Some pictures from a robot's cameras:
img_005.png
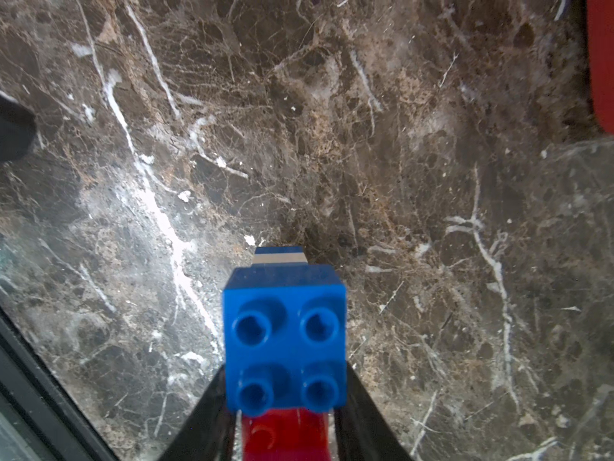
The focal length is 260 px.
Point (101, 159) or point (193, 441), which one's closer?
point (193, 441)
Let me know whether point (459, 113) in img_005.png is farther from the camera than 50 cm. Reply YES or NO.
NO
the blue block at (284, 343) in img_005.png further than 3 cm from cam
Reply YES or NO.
YES
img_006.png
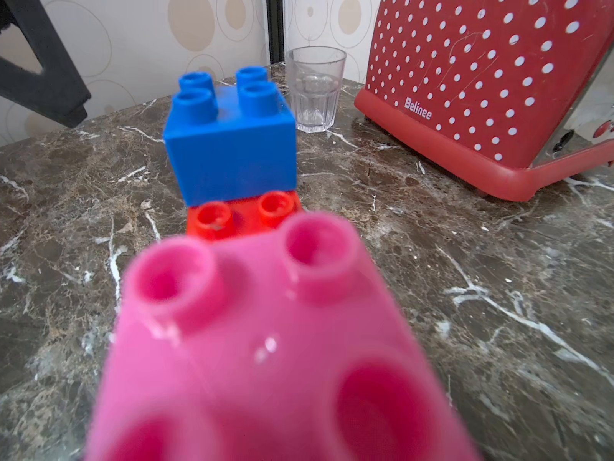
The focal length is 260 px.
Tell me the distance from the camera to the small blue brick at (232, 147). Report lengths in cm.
6.2 cm
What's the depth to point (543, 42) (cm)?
21.4 cm
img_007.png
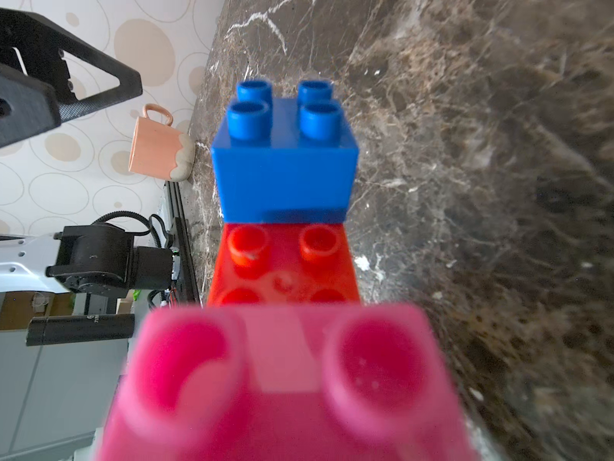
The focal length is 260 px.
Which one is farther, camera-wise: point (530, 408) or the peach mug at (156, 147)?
the peach mug at (156, 147)
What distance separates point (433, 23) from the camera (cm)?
13.4 cm
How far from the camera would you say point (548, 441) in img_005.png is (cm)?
28.1 cm
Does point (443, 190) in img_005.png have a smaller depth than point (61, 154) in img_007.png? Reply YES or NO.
YES
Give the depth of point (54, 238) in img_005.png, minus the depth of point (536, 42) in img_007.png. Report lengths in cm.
9.6 cm
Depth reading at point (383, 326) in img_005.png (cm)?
24.2 cm
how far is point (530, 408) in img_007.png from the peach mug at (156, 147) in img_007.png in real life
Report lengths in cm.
47.8 cm
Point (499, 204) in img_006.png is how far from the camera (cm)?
29.1 cm
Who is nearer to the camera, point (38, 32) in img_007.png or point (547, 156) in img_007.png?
point (547, 156) in img_007.png
